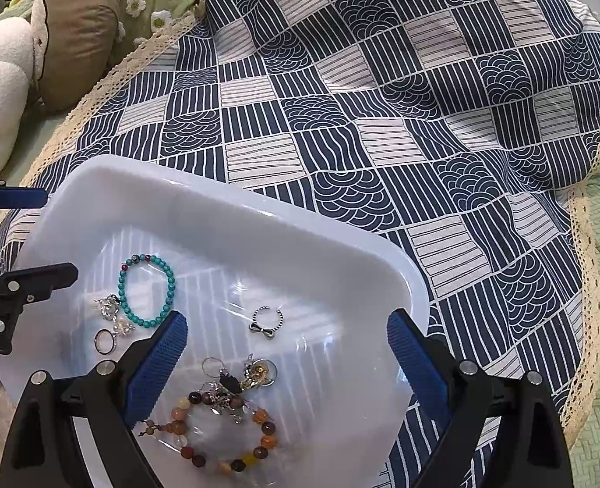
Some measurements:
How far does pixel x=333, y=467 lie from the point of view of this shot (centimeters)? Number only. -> 14.0
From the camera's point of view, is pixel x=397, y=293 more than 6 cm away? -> yes
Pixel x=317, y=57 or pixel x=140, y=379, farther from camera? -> pixel x=317, y=57
